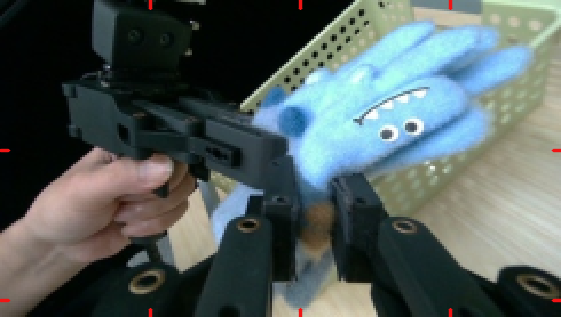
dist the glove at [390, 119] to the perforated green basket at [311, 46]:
259 millimeters
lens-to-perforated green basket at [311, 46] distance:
341 millimeters
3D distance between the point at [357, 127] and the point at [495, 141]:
199 millimeters
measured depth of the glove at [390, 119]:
110 millimeters
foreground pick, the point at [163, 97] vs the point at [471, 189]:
The point at [163, 97]
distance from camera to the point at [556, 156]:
214 millimeters
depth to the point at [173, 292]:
45 millimeters
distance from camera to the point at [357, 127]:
113 millimeters
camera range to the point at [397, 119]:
109 millimeters
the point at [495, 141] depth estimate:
242 millimeters
